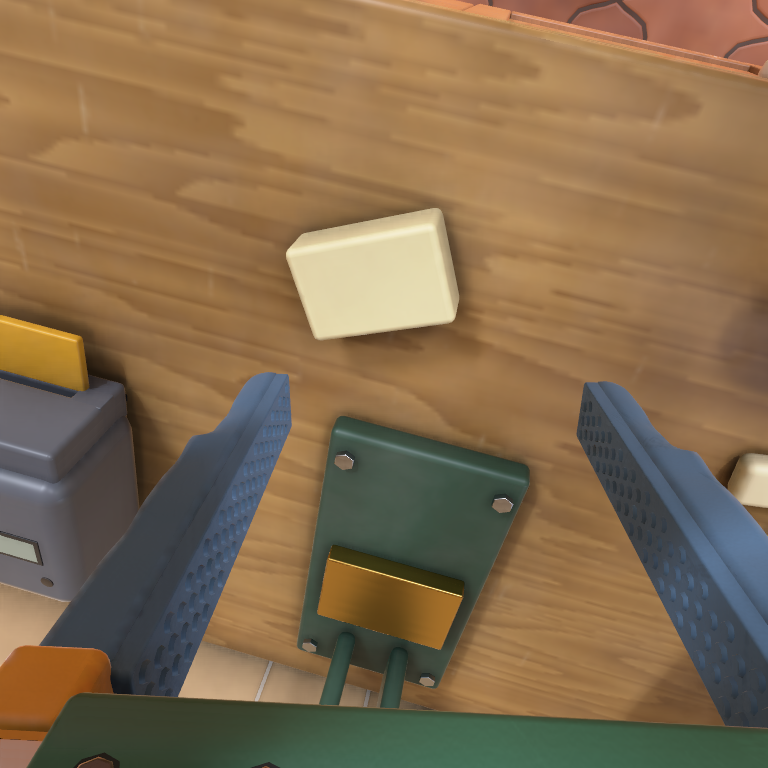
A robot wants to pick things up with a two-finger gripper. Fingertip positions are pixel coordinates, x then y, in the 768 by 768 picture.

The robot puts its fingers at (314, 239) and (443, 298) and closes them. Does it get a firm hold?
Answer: No

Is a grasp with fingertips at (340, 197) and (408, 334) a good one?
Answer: Yes

